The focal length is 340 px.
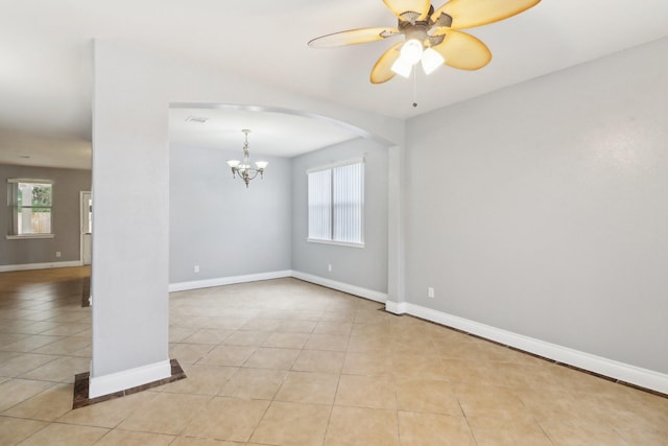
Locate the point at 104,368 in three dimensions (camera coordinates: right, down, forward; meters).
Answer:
(-1.66, 1.05, 2.44)

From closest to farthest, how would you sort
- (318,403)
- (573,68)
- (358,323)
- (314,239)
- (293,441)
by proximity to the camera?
1. (293,441)
2. (318,403)
3. (573,68)
4. (358,323)
5. (314,239)

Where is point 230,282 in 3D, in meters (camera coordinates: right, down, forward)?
(-1.96, 1.12, 6.36)

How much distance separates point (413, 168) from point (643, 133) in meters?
2.24

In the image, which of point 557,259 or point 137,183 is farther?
point 557,259

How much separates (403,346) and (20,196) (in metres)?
9.75

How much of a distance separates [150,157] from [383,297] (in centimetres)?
362

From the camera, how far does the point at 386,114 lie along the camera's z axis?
4230 mm

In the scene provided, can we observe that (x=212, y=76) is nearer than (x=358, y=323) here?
Yes

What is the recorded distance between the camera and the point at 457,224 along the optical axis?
152 inches

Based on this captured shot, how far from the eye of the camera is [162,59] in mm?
2715

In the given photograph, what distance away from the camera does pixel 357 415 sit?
7.27ft

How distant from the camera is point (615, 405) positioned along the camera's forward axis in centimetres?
231

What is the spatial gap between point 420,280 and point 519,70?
8.31 feet

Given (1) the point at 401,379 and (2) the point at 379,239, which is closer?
(1) the point at 401,379

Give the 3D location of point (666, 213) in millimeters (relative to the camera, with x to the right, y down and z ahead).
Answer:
(2444, -69, 2479)

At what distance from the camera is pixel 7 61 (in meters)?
2.86

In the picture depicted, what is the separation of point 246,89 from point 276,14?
1030 millimetres

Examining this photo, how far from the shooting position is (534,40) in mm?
2504

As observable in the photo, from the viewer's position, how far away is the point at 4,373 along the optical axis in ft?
9.11

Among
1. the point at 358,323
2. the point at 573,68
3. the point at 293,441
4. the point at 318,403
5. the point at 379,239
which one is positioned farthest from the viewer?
the point at 379,239

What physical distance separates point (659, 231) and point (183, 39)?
12.5ft

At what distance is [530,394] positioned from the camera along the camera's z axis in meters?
2.47
